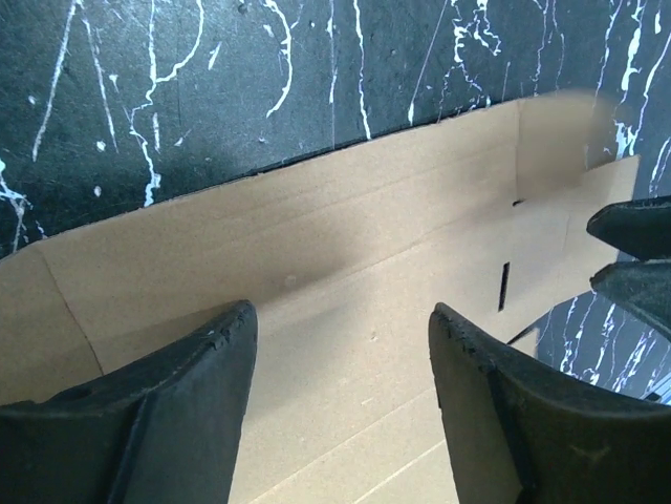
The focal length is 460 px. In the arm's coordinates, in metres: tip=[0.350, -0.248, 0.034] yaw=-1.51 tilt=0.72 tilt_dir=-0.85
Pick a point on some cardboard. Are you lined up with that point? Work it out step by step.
Cardboard: at (382, 230)
Going straight down, the gripper lands at: (312, 287)
Offset right in the picture ≈ 0.031 m
Offset up in the picture ≈ 0.015 m
Picture right, in the arm's axes = (cos(yaw), sin(yaw)) = (cos(-1.51), sin(-1.51)) = (0.061, -0.998)
Picture up, in the arm's axes = (-sin(yaw), cos(yaw)) = (0.998, 0.061)
Move = offset right × picture right + offset up × picture up = 0.031 × (0.061, -0.998) + 0.015 × (0.998, 0.061) = (0.017, -0.030) m
Target = tip + move = (0.350, -0.248) + (0.017, -0.030) = (0.367, -0.278) m
Length of the move = √(0.017² + (-0.030)²) = 0.034 m
Lined up (within 0.02 m)? 0.034 ≥ 0.02, so no
